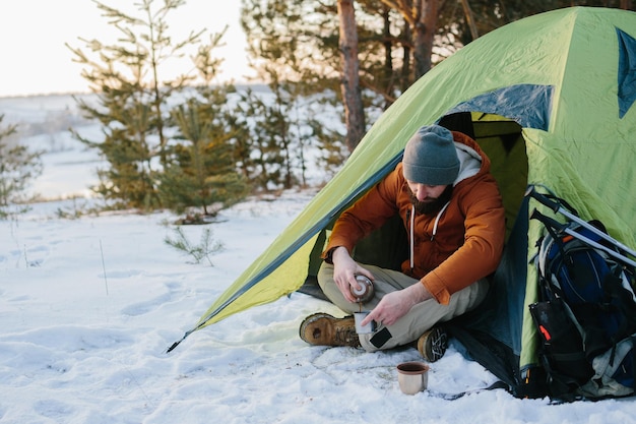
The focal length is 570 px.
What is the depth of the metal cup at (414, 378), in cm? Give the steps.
Opposite edges: (412, 361), (412, 395)
Actual size ≈ 13.8 cm
Size in the image = 395 − 361 = 34 px
Depth = focal length × actual size / size in the image = 570 × 13.8 / 34 = 231.4 cm
